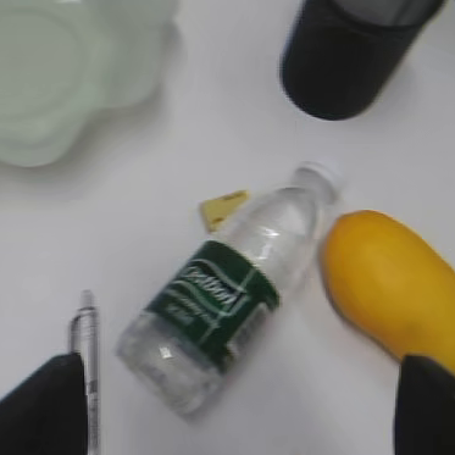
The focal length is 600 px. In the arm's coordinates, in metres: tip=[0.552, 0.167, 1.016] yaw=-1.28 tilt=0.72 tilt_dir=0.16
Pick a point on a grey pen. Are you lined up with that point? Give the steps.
Grey pen: at (84, 343)
Going straight down, the gripper lands at: (183, 434)
Offset right in the picture: about -0.059 m
Offset up in the picture: about 0.049 m
Picture right, in the arm's axes = (cos(yaw), sin(yaw)) = (cos(-1.28), sin(-1.28)) = (0.287, -0.958)
Picture up, in the arm's axes = (-sin(yaw), cos(yaw)) = (0.958, 0.287)
Move = offset right * picture right + offset up * picture up = -0.059 * (0.287, -0.958) + 0.049 * (0.958, 0.287) = (0.030, 0.071) m
Target = tip + move = (0.552, 0.167) + (0.030, 0.071) = (0.582, 0.238) m
Length of the move = sqrt(0.030^2 + 0.071^2) = 0.077 m
Lined up (within 0.02 m)? 0.077 >= 0.02, so no
